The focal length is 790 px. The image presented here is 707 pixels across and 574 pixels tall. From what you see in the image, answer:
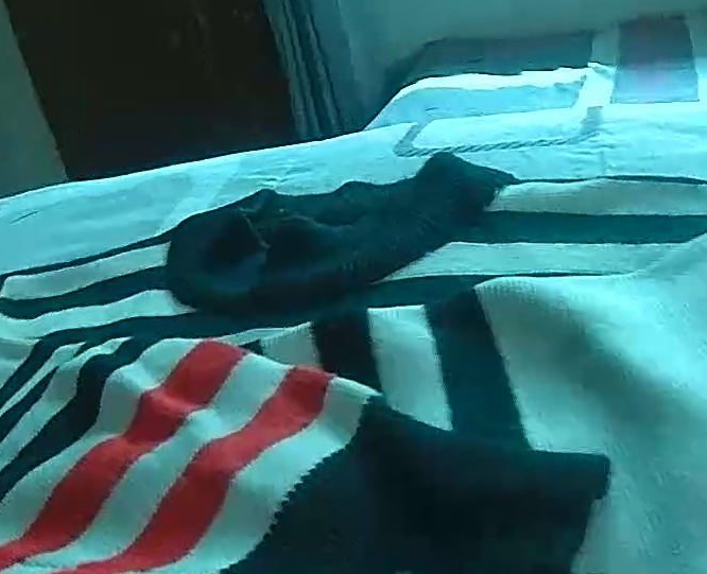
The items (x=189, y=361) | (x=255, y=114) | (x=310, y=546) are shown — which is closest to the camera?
(x=310, y=546)

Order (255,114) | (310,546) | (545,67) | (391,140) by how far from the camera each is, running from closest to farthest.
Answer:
(310,546), (391,140), (545,67), (255,114)

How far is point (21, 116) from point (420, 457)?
8.214 feet

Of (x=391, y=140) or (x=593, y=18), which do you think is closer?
(x=391, y=140)

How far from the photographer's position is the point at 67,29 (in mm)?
2228

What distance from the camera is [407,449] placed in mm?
201

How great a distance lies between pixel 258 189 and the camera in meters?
0.434

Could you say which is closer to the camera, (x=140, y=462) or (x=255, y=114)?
(x=140, y=462)

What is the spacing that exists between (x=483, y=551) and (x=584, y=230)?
164mm

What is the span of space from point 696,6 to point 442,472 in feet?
5.842

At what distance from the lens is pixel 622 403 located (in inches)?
7.81

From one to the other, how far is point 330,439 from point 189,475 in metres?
0.041

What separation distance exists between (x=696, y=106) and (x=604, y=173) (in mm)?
101

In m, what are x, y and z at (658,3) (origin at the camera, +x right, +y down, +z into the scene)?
(0.669, -0.683, 1.672)

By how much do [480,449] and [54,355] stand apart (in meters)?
0.197

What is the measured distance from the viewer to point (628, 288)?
24.4 centimetres

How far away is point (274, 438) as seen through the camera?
22.3 centimetres

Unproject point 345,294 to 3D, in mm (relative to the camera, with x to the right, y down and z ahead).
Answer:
(-3, 3, 310)

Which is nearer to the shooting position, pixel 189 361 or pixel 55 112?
pixel 189 361

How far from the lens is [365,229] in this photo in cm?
33.6

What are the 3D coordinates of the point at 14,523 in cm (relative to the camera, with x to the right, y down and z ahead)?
(-10.9, 6.8, 22.6)

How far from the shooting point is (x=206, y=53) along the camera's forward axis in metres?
2.119

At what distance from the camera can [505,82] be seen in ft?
4.845
